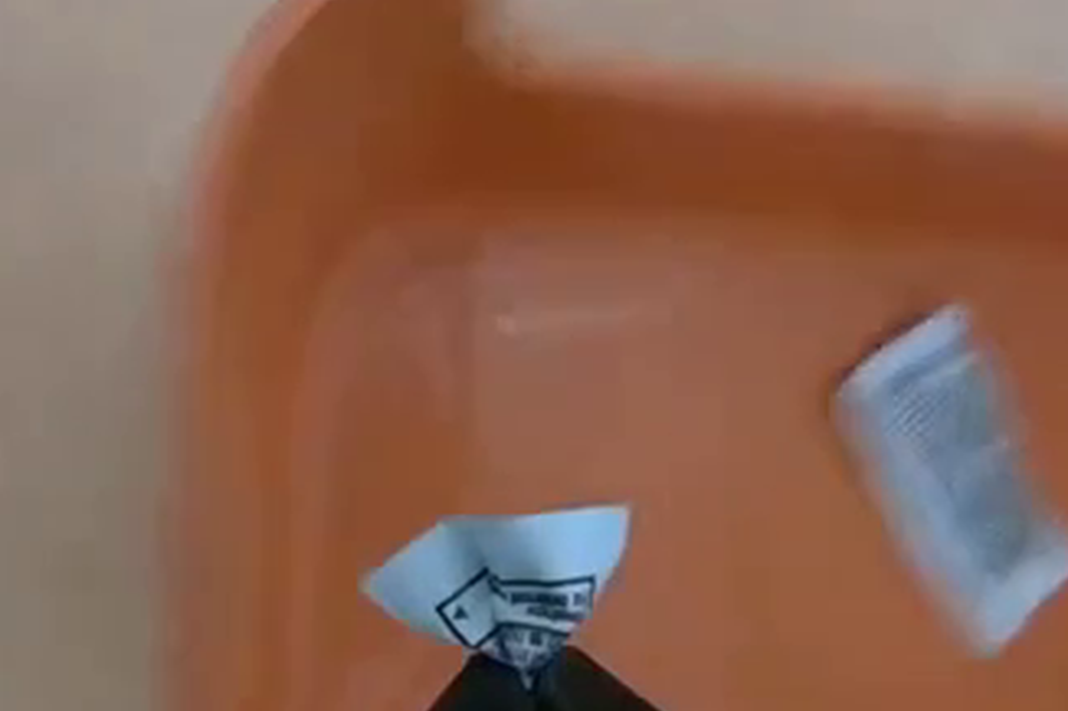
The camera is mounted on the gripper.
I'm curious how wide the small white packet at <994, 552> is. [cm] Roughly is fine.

It measures about 3 cm.

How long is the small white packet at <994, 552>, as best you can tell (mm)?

Roughly 59 mm at its longest.

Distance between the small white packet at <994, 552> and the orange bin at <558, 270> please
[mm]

Roughly 99 mm in a straight line.

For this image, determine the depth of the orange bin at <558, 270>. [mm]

Its depth is about 186 mm.

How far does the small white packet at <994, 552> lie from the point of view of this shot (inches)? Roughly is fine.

8 in or so.

